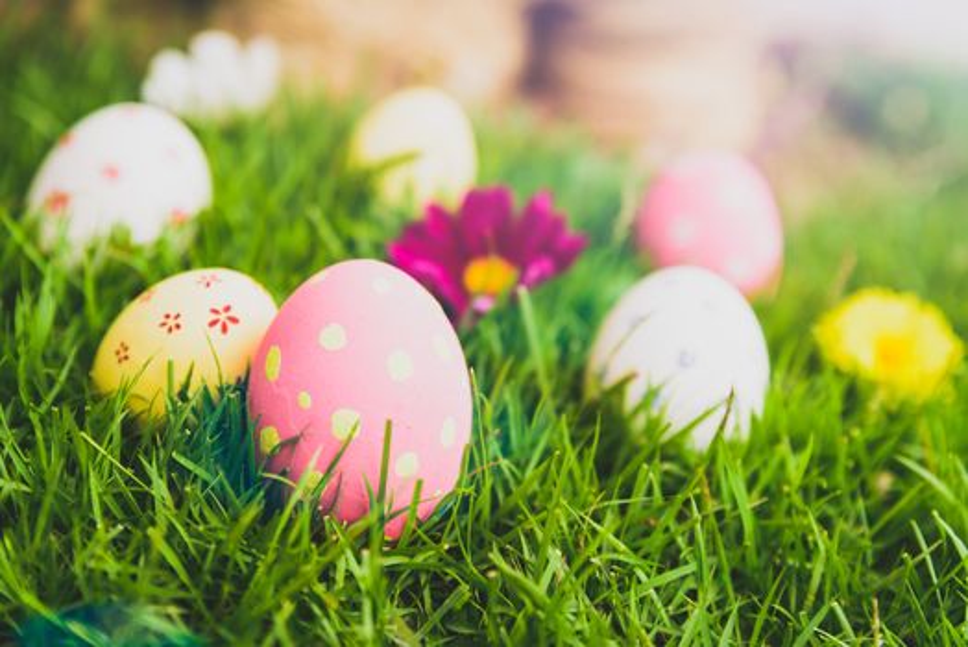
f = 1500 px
Operator: Estimate, in the real 3D scene, the distance from the easter egg at [364, 390] to pixel [165, 244].
A. 4.1 inches
B. 2.0 inches
Robot: A. 4.1 inches
Operator: Which is farther away in this picture, the yellow egg with pink flower pattern at [183, 337] or the blurred pink object in background at [713, 220]?
A. the yellow egg with pink flower pattern
B. the blurred pink object in background
Robot: B. the blurred pink object in background
Operator: How far from pixel [235, 132] is the blurred pink object in background at [713, 220]?
A. 14.5 inches
B. 6.7 inches
C. 3.1 inches
D. 31.5 inches
Robot: B. 6.7 inches
